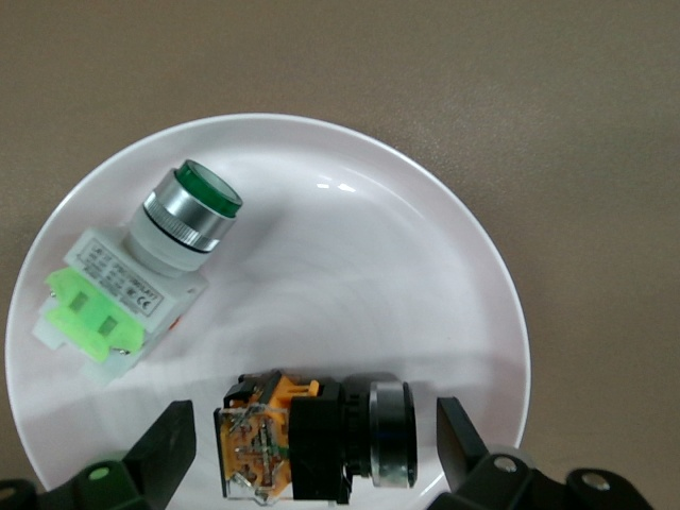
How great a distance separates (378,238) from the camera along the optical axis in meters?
0.15

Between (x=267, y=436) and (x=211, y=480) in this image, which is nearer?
(x=267, y=436)

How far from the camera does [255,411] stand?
0.14m

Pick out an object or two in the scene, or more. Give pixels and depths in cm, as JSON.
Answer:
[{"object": "orange switch", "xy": [308, 435], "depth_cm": 13.5}, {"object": "green switch", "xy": [132, 276], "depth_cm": 12.8}]

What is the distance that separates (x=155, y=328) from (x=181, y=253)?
0.084 ft

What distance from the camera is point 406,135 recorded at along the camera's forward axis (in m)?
0.15

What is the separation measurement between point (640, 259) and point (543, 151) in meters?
0.06

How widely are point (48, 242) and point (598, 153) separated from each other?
0.20 metres

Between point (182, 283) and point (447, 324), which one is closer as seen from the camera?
point (182, 283)

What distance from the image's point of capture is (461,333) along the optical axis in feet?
0.51

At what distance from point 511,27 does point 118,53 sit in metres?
0.14

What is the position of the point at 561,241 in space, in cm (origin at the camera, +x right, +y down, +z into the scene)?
(8.3, -0.6, 15.4)

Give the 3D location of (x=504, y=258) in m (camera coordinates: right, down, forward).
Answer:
(0.061, 0.001, 0.156)

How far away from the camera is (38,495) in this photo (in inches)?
4.07

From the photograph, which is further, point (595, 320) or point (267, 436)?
point (595, 320)

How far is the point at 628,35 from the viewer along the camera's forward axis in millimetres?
143

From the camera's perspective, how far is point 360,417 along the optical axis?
0.14 meters

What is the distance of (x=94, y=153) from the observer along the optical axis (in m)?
0.15
